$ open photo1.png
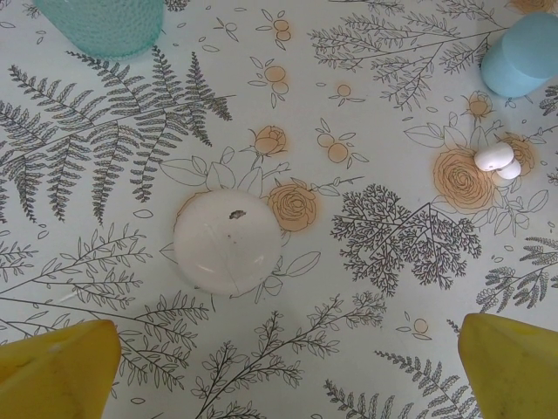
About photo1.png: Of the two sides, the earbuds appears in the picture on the right.
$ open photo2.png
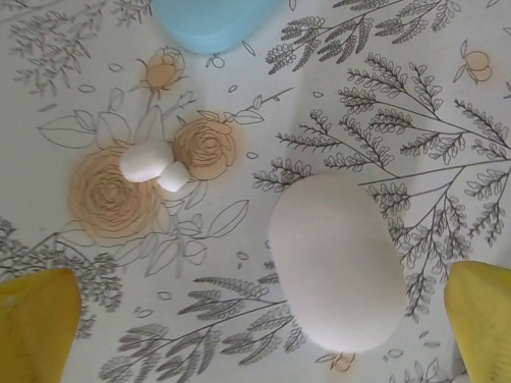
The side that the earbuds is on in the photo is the left.
